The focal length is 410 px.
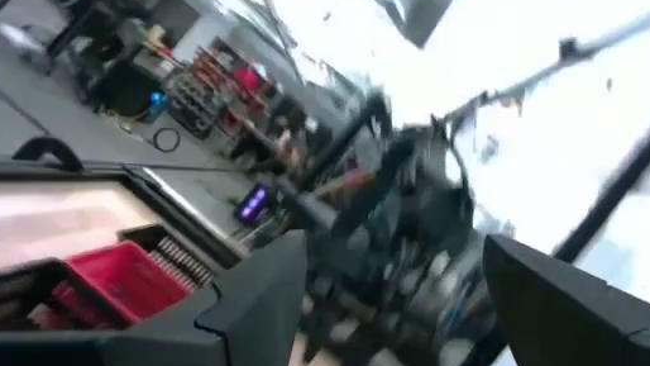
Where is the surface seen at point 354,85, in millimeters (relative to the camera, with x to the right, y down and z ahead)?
(281, -908, 3800)

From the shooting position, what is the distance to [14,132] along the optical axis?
248.0 centimetres

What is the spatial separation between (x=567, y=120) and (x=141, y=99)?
3525 mm

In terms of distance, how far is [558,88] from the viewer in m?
2.078

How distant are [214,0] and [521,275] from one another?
14.750ft

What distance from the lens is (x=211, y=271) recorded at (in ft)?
2.078

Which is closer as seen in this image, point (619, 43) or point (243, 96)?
point (619, 43)

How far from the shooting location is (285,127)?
412.8 centimetres

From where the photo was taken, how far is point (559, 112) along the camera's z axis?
82.37 inches

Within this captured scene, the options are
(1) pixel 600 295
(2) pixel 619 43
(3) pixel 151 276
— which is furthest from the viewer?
(2) pixel 619 43

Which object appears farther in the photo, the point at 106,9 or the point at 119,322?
the point at 106,9

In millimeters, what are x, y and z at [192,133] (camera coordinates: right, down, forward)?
(-1346, -508, 4312)

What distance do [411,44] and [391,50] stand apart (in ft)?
0.612

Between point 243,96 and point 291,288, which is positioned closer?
point 291,288

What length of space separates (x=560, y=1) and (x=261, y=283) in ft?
9.732

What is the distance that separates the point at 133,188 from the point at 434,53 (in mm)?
2928

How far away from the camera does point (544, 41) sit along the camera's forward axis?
2549mm

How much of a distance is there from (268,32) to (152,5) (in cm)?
113.4

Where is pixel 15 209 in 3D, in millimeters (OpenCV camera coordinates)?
(-396, 34, 555)

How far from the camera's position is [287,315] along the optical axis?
3.50 inches

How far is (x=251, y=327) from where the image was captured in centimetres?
6.9

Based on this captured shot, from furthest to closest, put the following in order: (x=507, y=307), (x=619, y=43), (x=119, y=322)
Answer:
(x=619, y=43)
(x=119, y=322)
(x=507, y=307)

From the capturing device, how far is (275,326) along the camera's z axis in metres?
0.081
